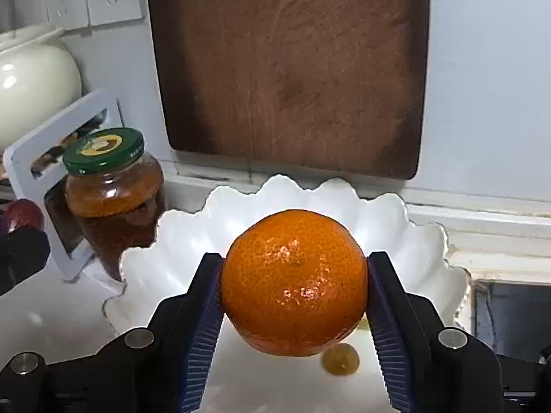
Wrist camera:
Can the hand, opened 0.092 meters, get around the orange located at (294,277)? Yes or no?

Yes.

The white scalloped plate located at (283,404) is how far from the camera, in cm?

25.6 centimeters.

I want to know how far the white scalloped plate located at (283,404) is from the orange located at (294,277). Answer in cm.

21.8 centimeters.

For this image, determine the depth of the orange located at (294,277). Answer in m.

0.101 meters.

